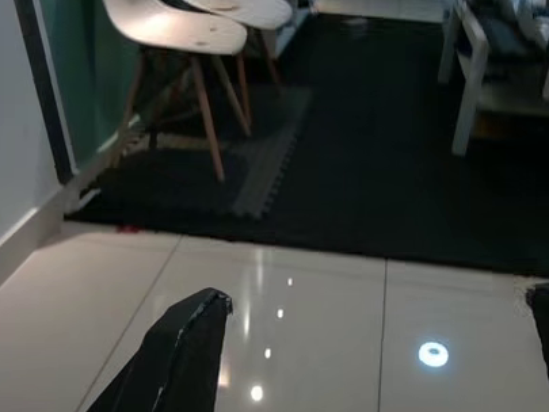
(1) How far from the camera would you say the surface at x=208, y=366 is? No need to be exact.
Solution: 4 in
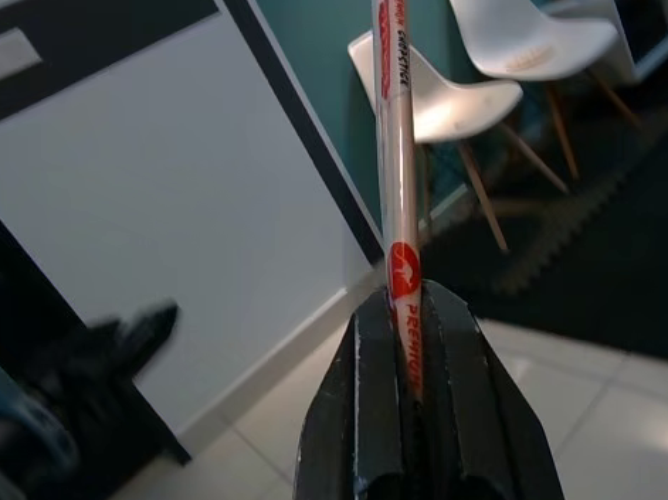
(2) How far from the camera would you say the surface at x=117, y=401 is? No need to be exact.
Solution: 17 in
